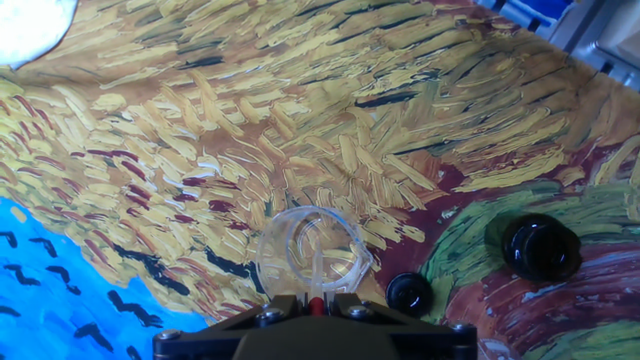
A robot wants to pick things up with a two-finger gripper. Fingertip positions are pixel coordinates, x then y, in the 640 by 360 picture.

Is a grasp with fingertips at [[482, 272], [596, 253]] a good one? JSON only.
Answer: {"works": true}

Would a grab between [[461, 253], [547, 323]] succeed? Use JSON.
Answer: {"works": false, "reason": "misses"}

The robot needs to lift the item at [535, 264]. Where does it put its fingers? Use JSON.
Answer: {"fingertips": [[491, 215], [580, 283]]}

